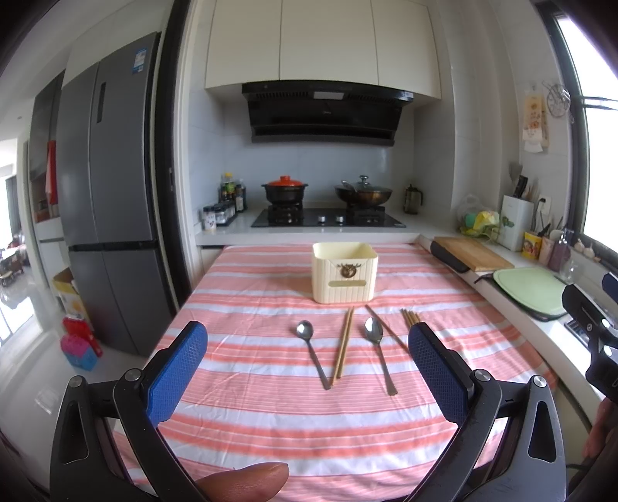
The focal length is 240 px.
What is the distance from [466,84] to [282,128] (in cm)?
111.1

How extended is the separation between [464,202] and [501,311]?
0.75 metres

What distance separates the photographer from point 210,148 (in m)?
1.12

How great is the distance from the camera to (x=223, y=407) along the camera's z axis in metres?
0.31

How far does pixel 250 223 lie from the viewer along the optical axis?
1.16 metres

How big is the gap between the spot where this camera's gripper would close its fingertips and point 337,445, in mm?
262

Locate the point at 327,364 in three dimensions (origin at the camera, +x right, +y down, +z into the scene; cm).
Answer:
(3.9, 20.4, 41.4)

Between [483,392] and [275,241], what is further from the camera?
[275,241]

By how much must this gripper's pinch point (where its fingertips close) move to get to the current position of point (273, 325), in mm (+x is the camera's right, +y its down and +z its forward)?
(-75, 123, 391)

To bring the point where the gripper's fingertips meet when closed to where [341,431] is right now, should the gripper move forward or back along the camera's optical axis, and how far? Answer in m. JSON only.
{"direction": "forward", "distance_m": 0.144}

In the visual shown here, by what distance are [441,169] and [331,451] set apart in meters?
1.35

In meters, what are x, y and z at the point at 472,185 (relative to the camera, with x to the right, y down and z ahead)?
(0.889, -0.377, 1.019)

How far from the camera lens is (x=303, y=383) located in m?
0.37

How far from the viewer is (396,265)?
82.7cm

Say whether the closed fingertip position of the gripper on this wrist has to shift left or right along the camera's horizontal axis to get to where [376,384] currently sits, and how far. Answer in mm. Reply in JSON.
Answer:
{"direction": "right", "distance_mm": 122}

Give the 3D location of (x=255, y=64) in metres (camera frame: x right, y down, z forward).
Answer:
(-0.257, -0.949, 0.882)

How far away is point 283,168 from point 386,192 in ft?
2.20

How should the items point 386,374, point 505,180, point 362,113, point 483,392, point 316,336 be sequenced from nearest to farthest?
point 483,392 → point 386,374 → point 316,336 → point 505,180 → point 362,113

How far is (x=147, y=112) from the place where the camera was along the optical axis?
2.338ft

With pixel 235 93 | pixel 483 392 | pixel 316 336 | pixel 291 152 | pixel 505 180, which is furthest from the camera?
pixel 291 152

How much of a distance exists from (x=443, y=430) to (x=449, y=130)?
1.30 m

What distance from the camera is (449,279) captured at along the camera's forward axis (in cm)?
71.4

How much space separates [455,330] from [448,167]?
37.55 inches

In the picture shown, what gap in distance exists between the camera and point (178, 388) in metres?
0.08

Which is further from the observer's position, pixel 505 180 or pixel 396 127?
pixel 396 127

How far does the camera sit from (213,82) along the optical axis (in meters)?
0.90

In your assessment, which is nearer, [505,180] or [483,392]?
[483,392]
